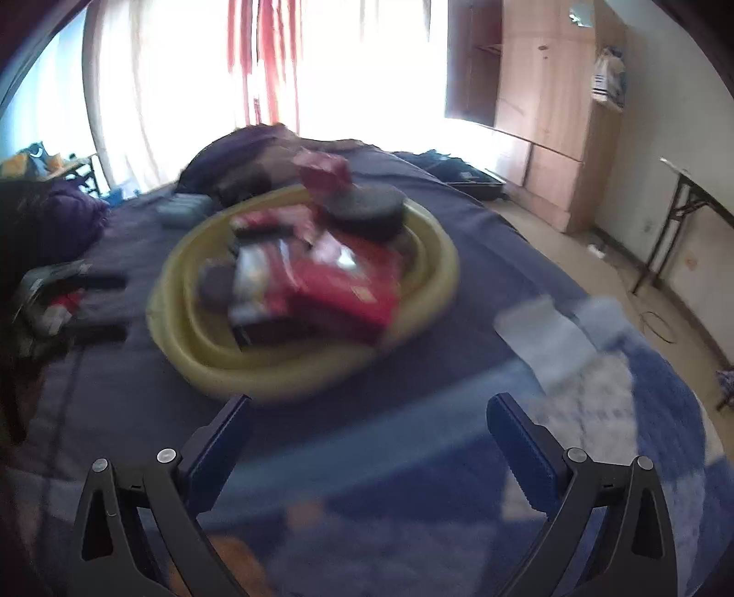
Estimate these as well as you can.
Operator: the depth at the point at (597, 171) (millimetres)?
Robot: 1163
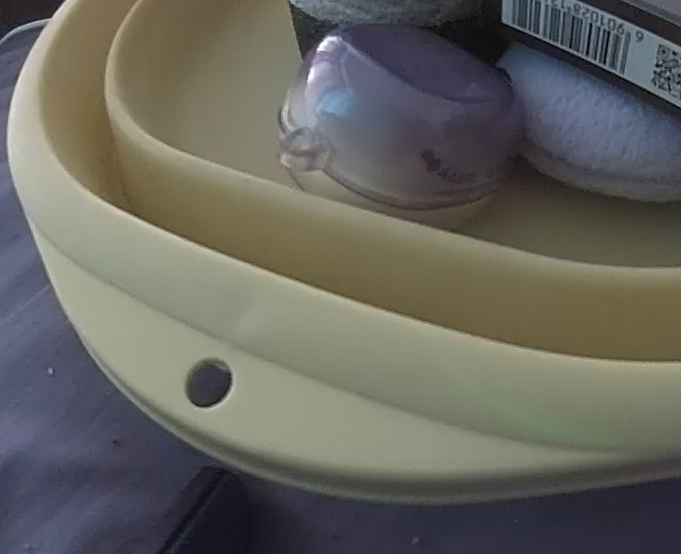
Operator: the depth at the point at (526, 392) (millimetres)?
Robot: 64
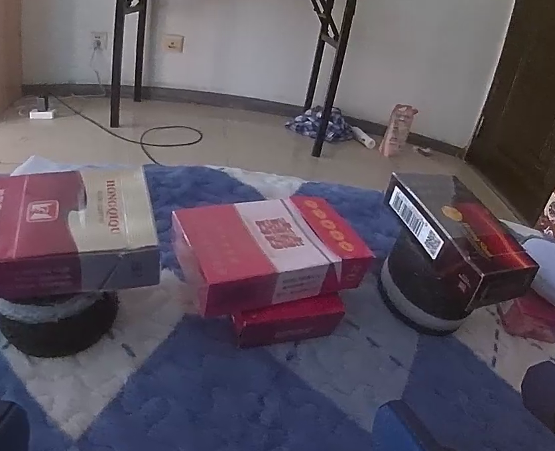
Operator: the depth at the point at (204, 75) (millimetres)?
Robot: 1893
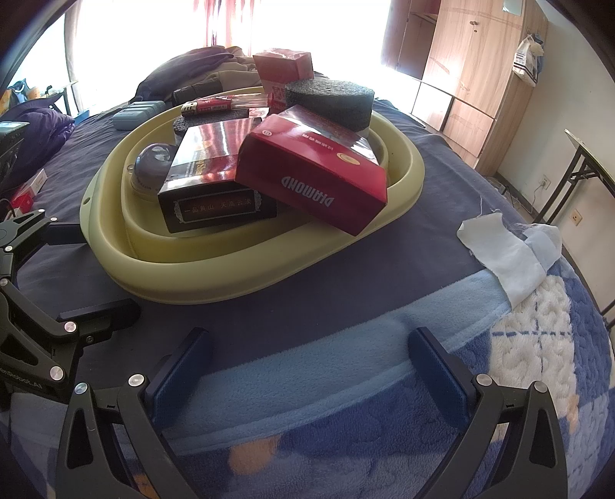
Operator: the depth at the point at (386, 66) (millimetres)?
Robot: 1528
